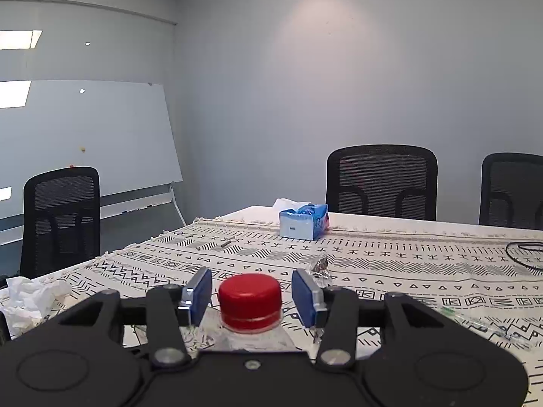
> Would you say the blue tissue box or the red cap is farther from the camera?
It's the blue tissue box.
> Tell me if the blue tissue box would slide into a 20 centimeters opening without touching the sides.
yes
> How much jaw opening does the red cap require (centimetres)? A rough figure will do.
I'd estimate 3 centimeters.
